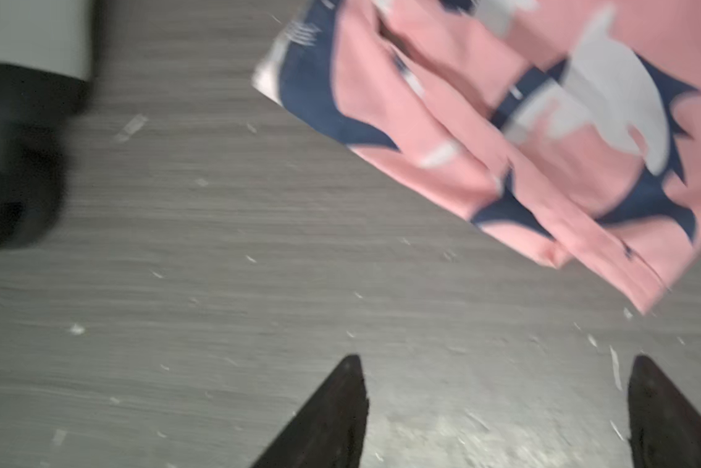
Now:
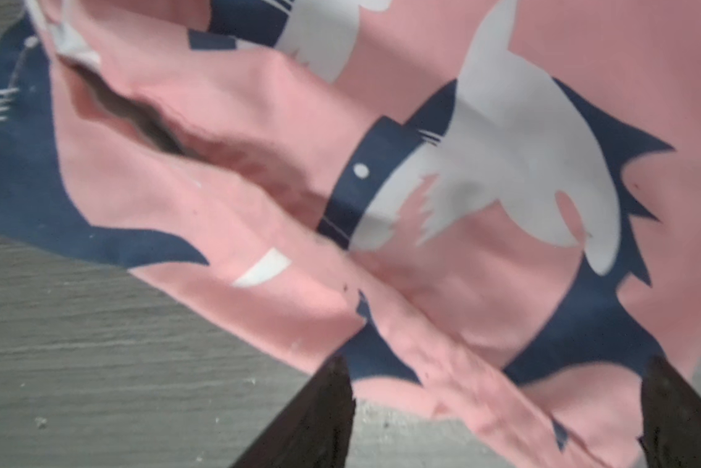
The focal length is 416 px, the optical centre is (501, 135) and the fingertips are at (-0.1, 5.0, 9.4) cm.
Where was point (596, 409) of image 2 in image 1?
[650, 239]
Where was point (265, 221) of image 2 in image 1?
[456, 115]
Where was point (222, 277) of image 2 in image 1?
[408, 160]
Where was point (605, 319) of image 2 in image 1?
[655, 199]
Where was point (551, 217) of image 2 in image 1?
[624, 137]
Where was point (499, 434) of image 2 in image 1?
[589, 250]
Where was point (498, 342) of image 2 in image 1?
[589, 205]
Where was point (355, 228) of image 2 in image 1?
[507, 129]
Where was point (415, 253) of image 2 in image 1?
[541, 149]
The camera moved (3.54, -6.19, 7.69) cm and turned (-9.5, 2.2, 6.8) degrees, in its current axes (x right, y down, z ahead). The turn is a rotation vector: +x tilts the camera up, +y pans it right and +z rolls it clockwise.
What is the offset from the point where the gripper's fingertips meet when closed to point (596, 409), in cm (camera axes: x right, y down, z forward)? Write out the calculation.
Match in image 1: (650, 239)
Lens distortion: small
Corrected for the turn = (650, 239) rotated by (9.5, -2.2, -6.8) degrees = (636, 151)
Parallax in y = 151 - 409 = -258 px
Pixels from centre = 151 - 135 = 16 px
Depth = (focal length * move down - pixels from centre * move ahead) / parallax = (416 * (-6.19) - 16 * 7.69) / (-258) = (-2575.04 - 123.04) / (-258) = -2698.08 / (-258) = 10.5 cm
Right of the camera ~ 2.4 cm
Down from the camera ~ 6.5 cm
Offset = (right, down, depth) - fingertips = (2.4, 6.5, 10.5) - (-0.1, 5.0, 9.4) = (2.5, 1.5, 1.1) cm
Between the fingers? maybe
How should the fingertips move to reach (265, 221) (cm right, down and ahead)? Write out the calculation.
Match in image 1: (456, 115)
Lens distortion: small
Corrected for the turn = (456, 115) rotated by (9.5, -2.2, -6.8) degrees = (432, 51)
Parallax in y = 51 - 221 = -170 px
Pixels from centre = 51 - 135 = -84 px
Depth = (focal length * move down - pixels from centre * move ahead) / parallax = (416 * (-6.19) - (-84) * 7.69) / (-170) = (-2575.04 - (-645.96)) / (-170) = -1929.08 / (-170) = 11.3 cm
Right of the camera ~ -6.3 cm
Down from the camera ~ 2.2 cm
Offset = (right, down, depth) - fingertips = (-6.3, 2.2, 11.3) - (-0.1, 5.0, 9.4) = (-6.2, -2.8, 1.9) cm
Between the fingers? no
